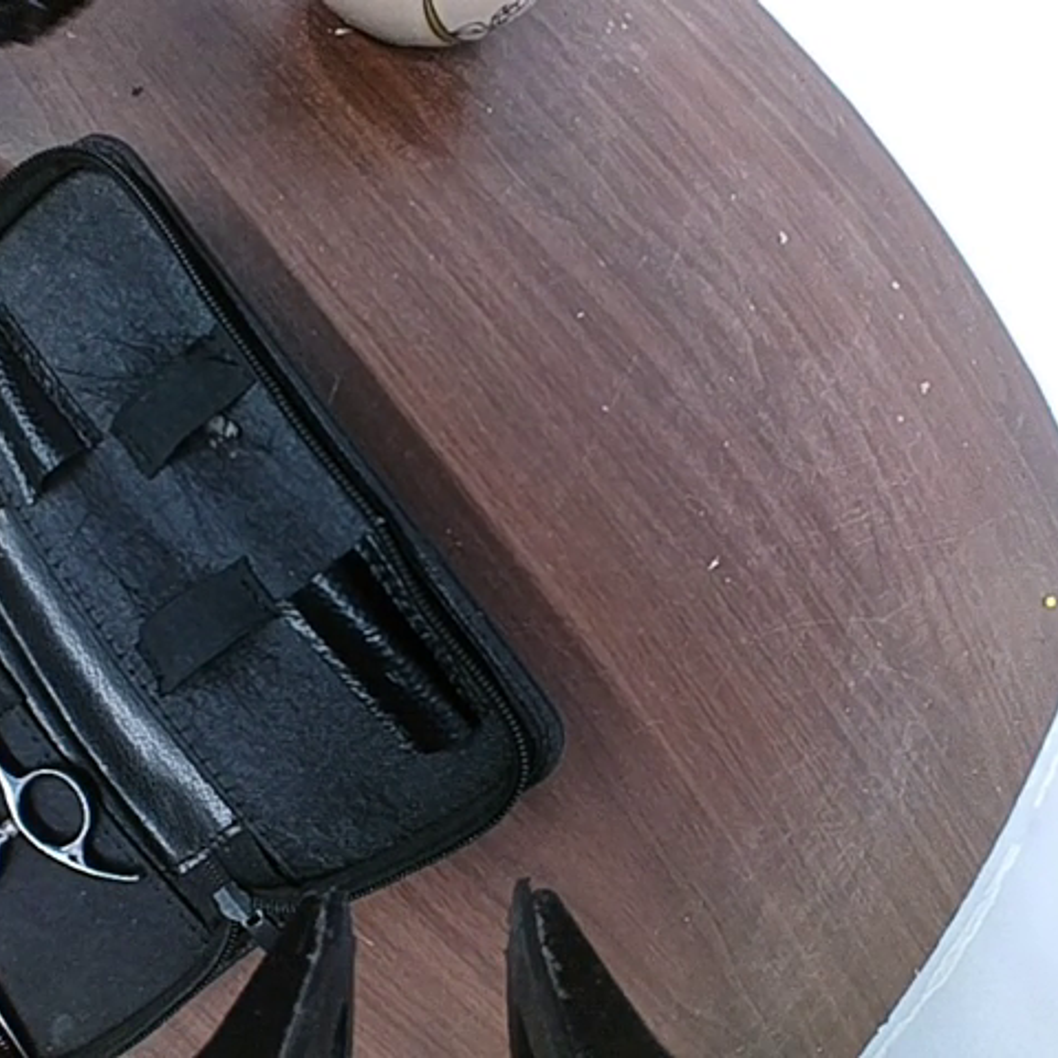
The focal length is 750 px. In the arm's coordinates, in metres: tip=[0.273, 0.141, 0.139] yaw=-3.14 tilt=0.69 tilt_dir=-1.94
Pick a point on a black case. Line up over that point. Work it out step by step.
Black case: at (95, 497)
Spot straight below the gripper: (319, 809)
Offset right in the image ≈ -0.063 m
Offset up in the image ≈ 0.083 m
Image right, in the arm's axes = (cos(yaw), sin(yaw)) = (cos(-3.14), sin(-3.14)) = (-1.000, -0.002)
Image up, in the arm's axes = (-sin(yaw), cos(yaw)) = (0.002, -1.000)
Move = offset right × image right + offset up × image up = -0.063 × (-1.000, -0.002) + 0.083 × (0.002, -1.000) = (0.063, -0.083) m
Target = tip + move = (0.273, 0.141) + (0.063, -0.083) = (0.336, 0.058) m
Distance to move = √(0.063² + (-0.083)²) = 0.104 m
Already lined up (within 0.02 m)? 0.104 ≥ 0.02, so no
